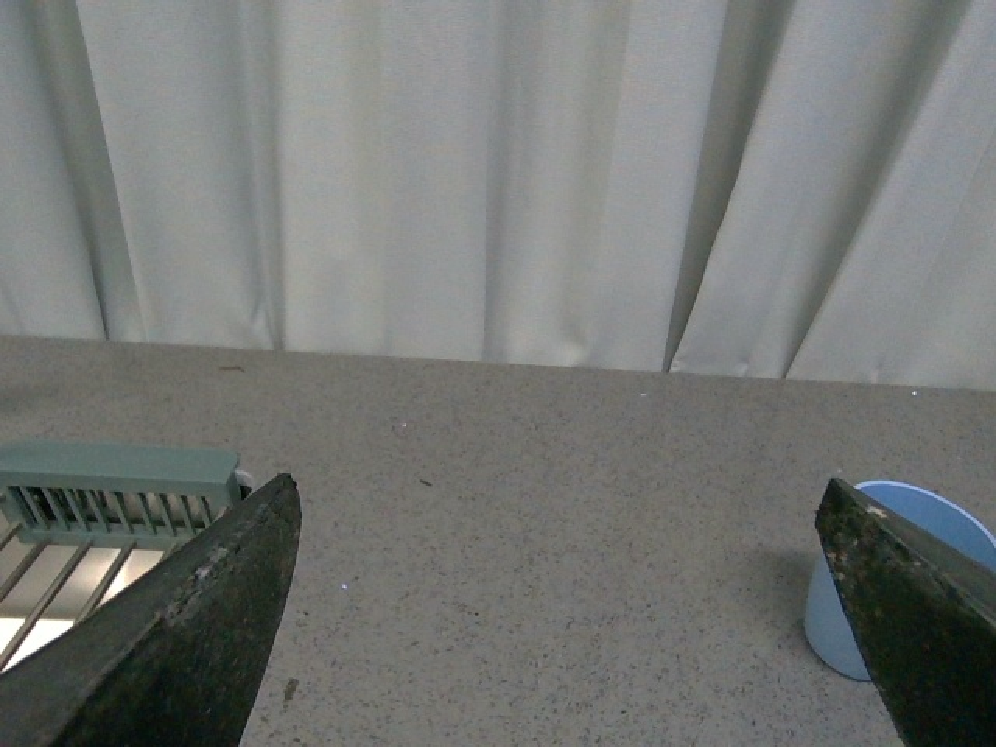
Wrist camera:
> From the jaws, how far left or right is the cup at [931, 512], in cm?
right 24.1
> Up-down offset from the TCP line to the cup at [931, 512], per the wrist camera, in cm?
down 17.6
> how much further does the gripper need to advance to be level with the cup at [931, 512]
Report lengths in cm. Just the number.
19.2
